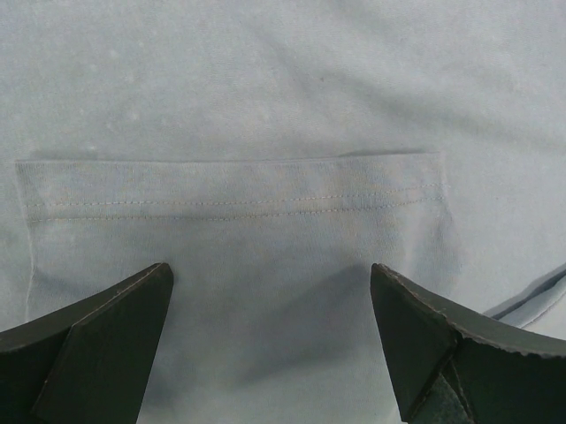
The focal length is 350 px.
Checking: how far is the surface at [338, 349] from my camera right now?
169 mm
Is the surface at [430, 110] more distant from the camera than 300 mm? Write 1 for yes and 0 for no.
0
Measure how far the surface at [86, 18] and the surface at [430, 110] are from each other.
159 mm
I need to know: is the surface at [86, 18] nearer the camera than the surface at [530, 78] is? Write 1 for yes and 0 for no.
1
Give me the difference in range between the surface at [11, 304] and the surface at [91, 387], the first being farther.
53 mm
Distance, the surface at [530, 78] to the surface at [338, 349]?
177 mm
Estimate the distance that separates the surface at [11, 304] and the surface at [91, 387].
82 mm
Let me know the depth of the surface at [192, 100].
148 mm
